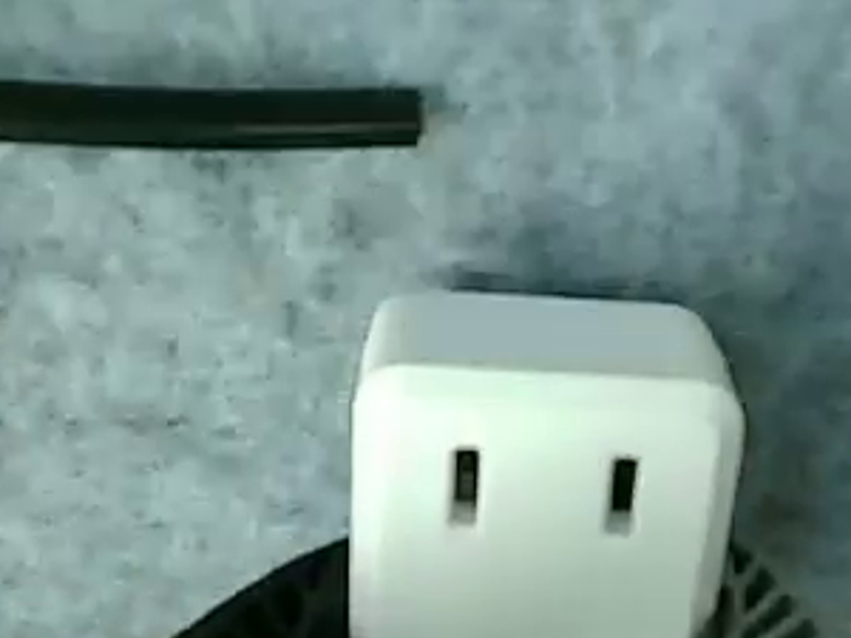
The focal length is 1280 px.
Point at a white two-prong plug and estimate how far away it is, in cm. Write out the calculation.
Pixel: (548, 443)
Opposite edges: (353, 583), (712, 605)
Size in pixels = √((712 - 353)² + (605 - 583)²) = 360 px
Actual size ≈ 3.1 cm
Distance = focal length × actual size / size in pixels = 1280 × 3.1 / 360 = 11.0 cm
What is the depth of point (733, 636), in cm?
10.8
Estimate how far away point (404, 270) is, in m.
0.12
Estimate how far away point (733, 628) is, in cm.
10.9
